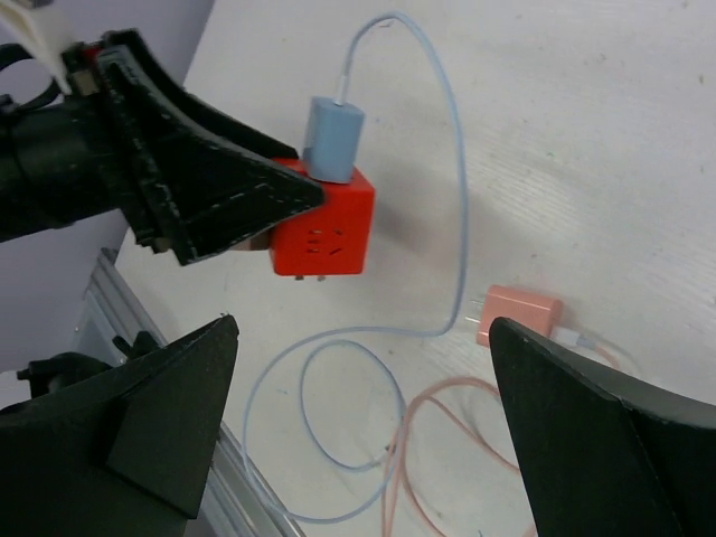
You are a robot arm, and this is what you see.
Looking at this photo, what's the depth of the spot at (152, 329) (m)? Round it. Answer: 0.58 meters.
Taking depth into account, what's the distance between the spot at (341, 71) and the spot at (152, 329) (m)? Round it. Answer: 0.40 meters.
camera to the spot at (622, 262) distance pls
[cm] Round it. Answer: 27 centimeters.
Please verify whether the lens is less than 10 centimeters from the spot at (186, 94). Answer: No.
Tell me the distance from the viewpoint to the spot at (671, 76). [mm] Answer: 261 millimeters.
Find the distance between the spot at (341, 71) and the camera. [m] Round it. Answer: 0.42 meters.
